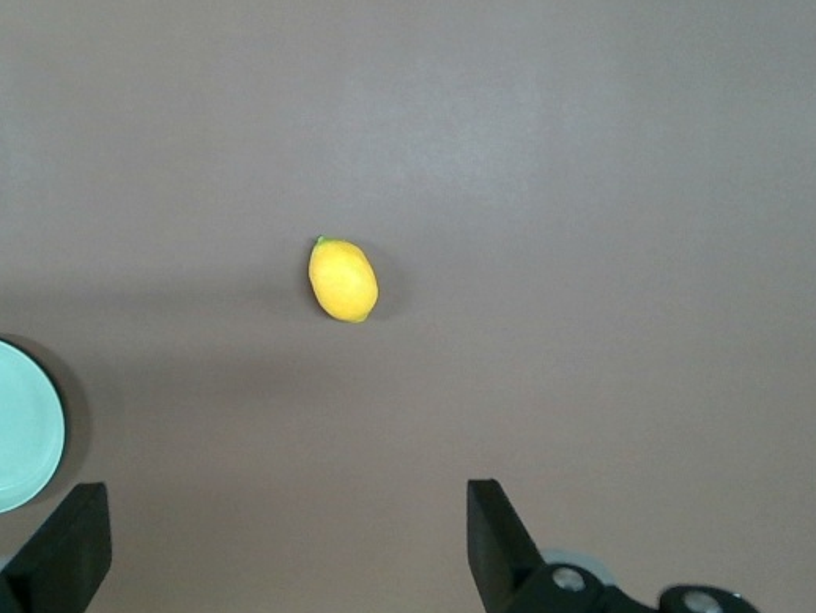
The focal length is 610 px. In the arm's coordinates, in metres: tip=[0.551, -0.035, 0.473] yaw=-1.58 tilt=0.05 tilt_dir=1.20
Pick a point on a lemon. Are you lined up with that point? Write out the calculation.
Lemon: at (345, 287)
Going straight down, the gripper lands at: (336, 287)
Offset right in the picture ≈ 0.009 m
Offset up in the picture ≈ 0.000 m
Picture right, in the arm's axes = (cos(yaw), sin(yaw)) = (cos(-1.58), sin(-1.58)) = (-0.009, -1.000)
Picture up, in the arm's axes = (-sin(yaw), cos(yaw)) = (1.000, -0.009)
Move = offset right × picture right + offset up × picture up = 0.009 × (-0.009, -1.000) + 0.000 × (1.000, -0.009) = (0.000, -0.009) m
Goal = tip + move = (0.551, -0.035) + (0.000, -0.009) = (0.551, -0.044) m
Length of the move = √(0.000² + (-0.009)²) = 0.009 m
Lined up (within 0.02 m)? 0.009 < 0.02, so yes
